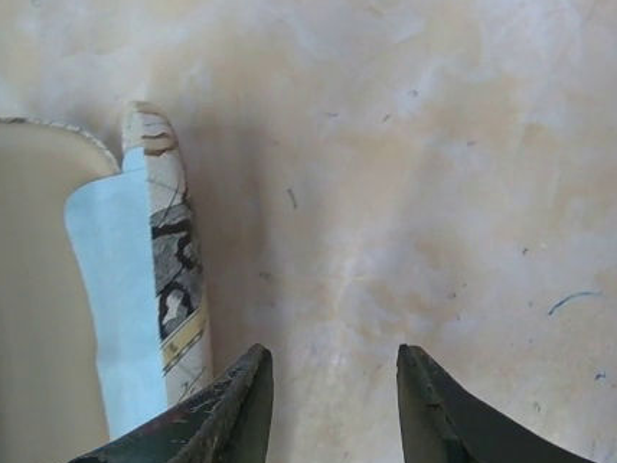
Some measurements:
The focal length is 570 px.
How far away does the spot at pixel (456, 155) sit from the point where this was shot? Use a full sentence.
The spot at pixel (456, 155) lies at roughly 0.193 m from the camera.

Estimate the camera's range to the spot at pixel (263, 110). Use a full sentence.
Looking through the camera, the spot at pixel (263, 110) is about 0.211 m away.

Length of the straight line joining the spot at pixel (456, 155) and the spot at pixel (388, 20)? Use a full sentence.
A string stretched from the spot at pixel (456, 155) to the spot at pixel (388, 20) would measure 0.052 m.

